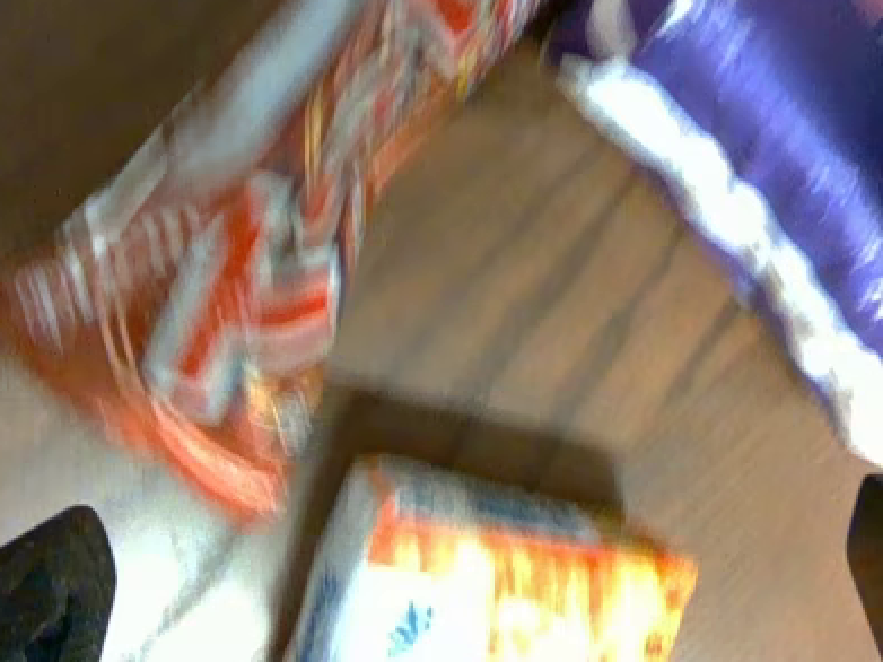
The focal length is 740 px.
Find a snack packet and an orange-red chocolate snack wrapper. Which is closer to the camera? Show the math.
Snack packet: at (491, 595), depth: about 13.5 cm
Orange-red chocolate snack wrapper: at (168, 312), depth: about 10.1 cm
Depths: 10.1 < 13.5
Closer to the camera: orange-red chocolate snack wrapper
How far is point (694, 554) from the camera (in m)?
0.18
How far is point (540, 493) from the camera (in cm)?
16.4
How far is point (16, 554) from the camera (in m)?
0.08
